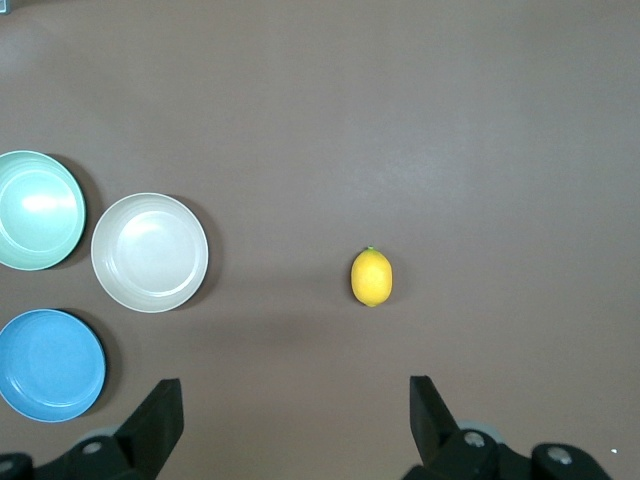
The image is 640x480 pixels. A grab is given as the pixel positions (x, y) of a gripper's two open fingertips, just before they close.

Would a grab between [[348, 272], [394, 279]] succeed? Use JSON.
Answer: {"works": true}

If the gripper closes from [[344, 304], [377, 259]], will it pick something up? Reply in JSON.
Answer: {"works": false, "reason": "finger_hits_object"}

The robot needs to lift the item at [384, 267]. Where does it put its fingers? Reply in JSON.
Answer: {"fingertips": [[346, 276], [397, 277]]}

